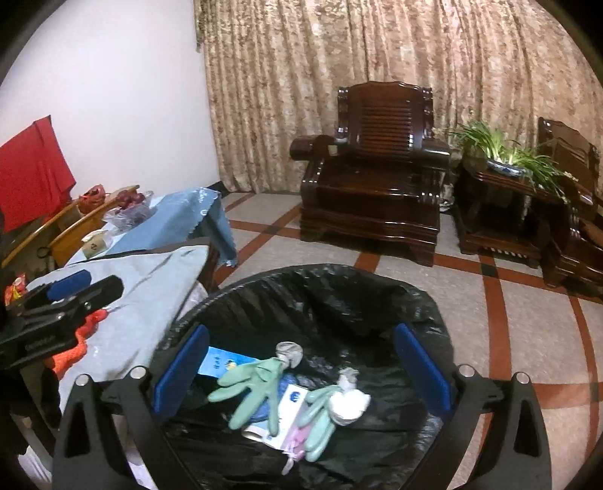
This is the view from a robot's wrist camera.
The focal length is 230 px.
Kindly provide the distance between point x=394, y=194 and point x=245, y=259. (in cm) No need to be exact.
91 centimeters
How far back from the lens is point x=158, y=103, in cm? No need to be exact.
154 centimeters
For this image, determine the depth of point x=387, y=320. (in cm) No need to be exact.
26 centimeters
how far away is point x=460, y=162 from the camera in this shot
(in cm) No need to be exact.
124 centimeters
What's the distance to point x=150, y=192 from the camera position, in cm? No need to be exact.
82 centimeters
